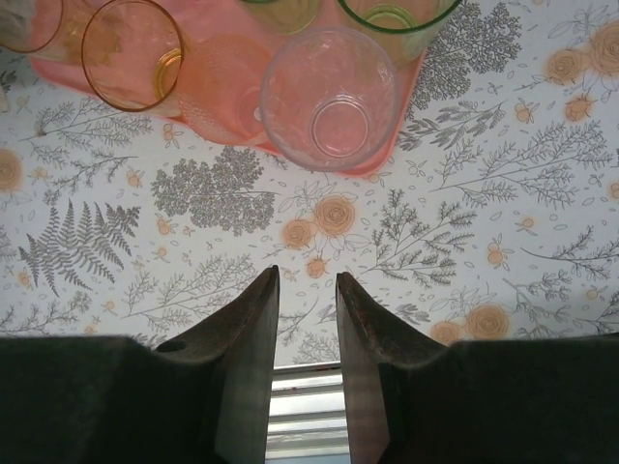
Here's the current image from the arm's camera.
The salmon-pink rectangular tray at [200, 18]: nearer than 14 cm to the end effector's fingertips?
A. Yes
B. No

B

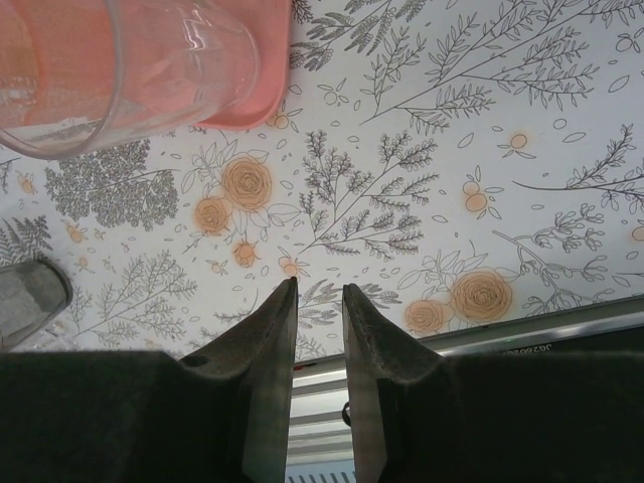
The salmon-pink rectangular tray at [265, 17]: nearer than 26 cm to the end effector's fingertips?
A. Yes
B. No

A

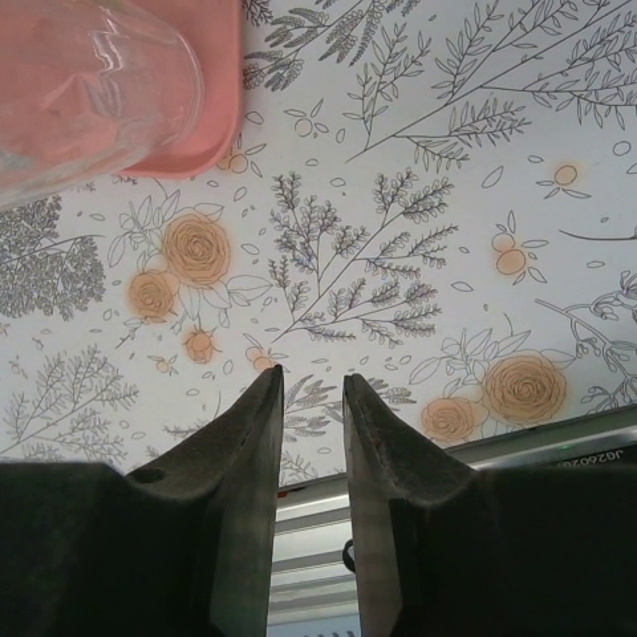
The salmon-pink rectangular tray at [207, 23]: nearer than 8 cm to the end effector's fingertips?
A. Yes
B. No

B

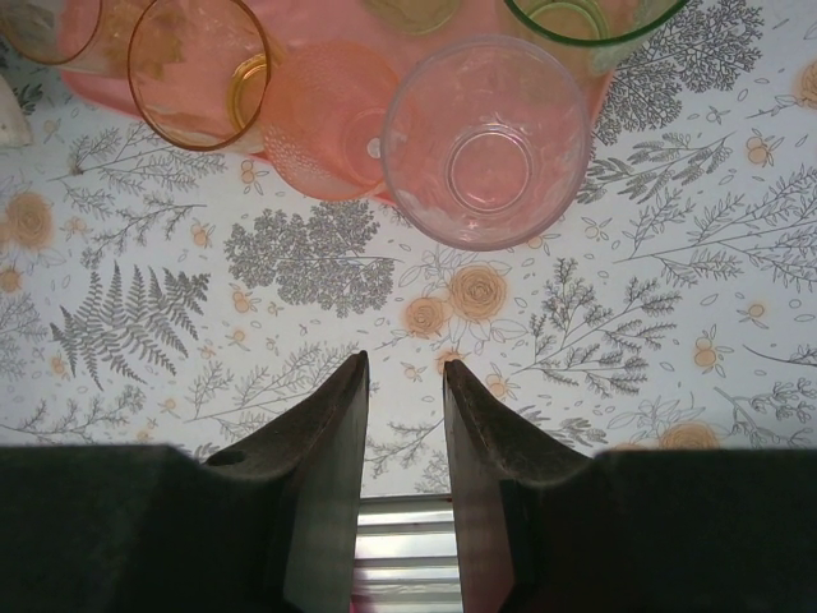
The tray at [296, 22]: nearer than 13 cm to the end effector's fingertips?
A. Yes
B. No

B

